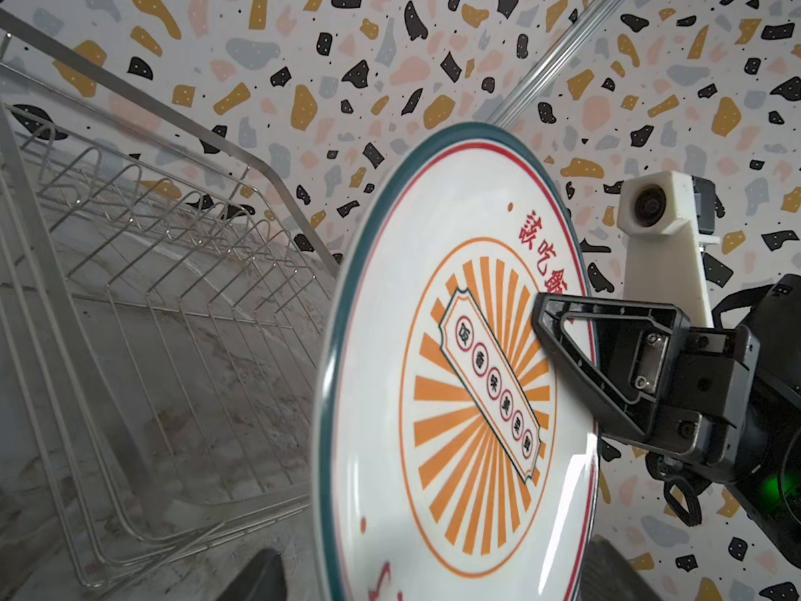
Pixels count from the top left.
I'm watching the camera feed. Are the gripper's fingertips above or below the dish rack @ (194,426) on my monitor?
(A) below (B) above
(A) below
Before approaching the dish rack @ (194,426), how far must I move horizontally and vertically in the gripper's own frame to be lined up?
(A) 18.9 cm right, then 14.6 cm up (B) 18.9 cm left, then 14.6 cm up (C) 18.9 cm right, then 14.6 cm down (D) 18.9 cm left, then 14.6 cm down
(D) 18.9 cm left, then 14.6 cm down
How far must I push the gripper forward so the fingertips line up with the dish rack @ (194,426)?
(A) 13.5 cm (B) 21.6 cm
(B) 21.6 cm
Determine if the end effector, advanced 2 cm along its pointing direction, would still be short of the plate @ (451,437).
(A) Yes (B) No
(A) Yes
